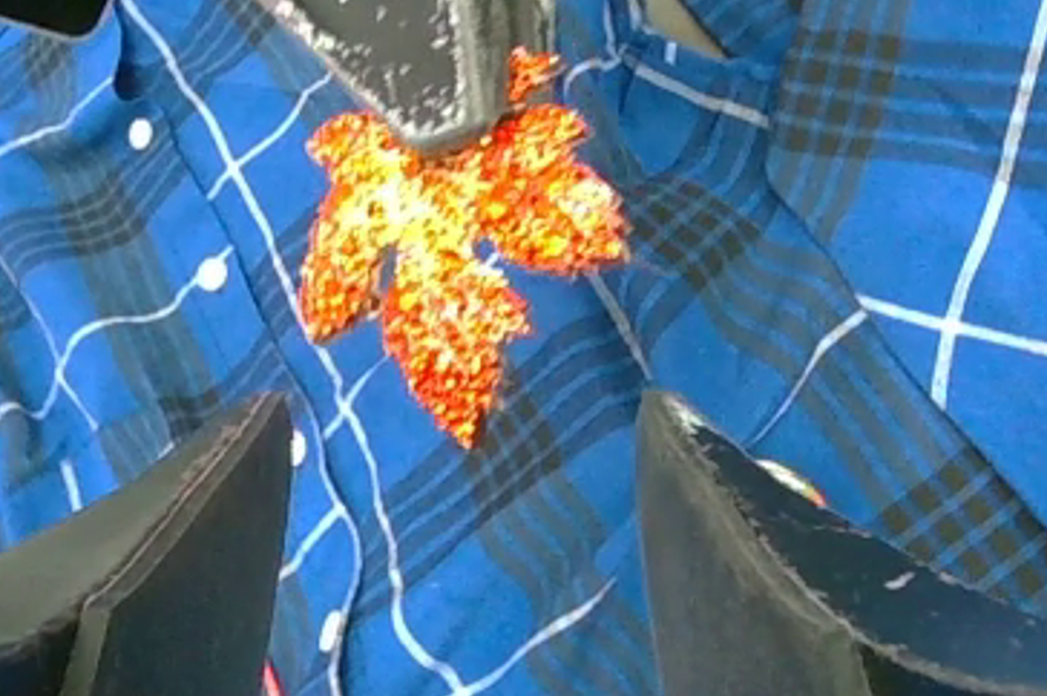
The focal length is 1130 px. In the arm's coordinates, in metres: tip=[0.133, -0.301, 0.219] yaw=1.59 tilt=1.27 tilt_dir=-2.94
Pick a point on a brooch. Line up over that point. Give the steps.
Brooch: pixel (450, 248)
Spot straight below the gripper: (456, 422)
Error right in the image ≈ 0.011 m
Error up in the image ≈ 0.016 m
Image right, in the arm's axes = (cos(yaw), sin(yaw)) = (cos(1.59), sin(1.59)) = (-0.019, 1.000)
Image up, in the arm's axes = (-sin(yaw), cos(yaw)) = (-1.000, -0.019)
Move = error right × image right + error up × image up = 0.011 × (-0.019, 1.000) + 0.016 × (-1.000, -0.019) = (-0.016, 0.011) m
New position = tip + move = (0.133, -0.301) + (-0.016, 0.011) = (0.117, -0.290) m
Distance to move = √((-0.016)² + 0.011²) = 0.019 m
Lined up before the move (within 0.02 m)? 0.019 < 0.02, so yes
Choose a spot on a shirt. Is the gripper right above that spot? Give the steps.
Shirt: pixel (895, 162)
Spot straight below the gripper: (456, 422)
Error right in the image ≈ 0.031 m
Error up in the image ≈ 0.105 m
Image right, in the arm's axes = (cos(yaw), sin(yaw)) = (cos(1.59), sin(1.59)) = (-0.019, 1.000)
Image up, in the arm's axes = (-sin(yaw), cos(yaw)) = (-1.000, -0.019)
Move = error right × image right + error up × image up = 0.031 × (-0.019, 1.000) + 0.105 × (-1.000, -0.019) = (-0.106, 0.029) m
New position = tip + move = (0.133, -0.301) + (-0.106, 0.029) = (0.027, -0.272) m
Distance to move = √((-0.106)² + 0.029²) = 0.110 m
Lined up (within 0.02 m)? 0.110 ≥ 0.02, so no
